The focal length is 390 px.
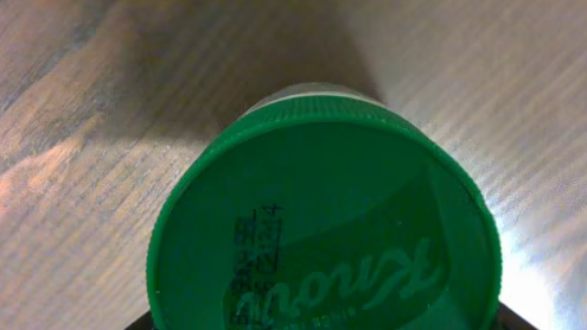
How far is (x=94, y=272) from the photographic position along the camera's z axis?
0.165 m

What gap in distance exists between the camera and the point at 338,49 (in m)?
0.140

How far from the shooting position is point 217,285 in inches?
2.91

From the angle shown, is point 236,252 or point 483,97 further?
point 483,97

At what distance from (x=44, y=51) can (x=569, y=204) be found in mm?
211

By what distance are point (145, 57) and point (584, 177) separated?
177 millimetres

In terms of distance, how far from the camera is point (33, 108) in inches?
5.88

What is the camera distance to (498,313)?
0.072m

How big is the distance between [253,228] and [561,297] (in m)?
0.162

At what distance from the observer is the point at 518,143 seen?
146 mm

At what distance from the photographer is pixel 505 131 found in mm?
145

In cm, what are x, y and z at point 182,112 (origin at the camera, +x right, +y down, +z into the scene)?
(-4.1, -2.0, 14.8)

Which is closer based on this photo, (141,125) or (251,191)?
(251,191)

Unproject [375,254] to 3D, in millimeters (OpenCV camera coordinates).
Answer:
(16, 17, 73)

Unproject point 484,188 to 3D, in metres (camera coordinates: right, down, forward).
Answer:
(0.078, 0.009, 0.151)

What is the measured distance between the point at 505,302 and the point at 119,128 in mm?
177

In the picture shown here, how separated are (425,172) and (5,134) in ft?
0.515

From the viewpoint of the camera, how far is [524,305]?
6.42 inches

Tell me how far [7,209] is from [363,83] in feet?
0.488

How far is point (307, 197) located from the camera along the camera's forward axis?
0.072m

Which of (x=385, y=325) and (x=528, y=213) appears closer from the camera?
(x=385, y=325)
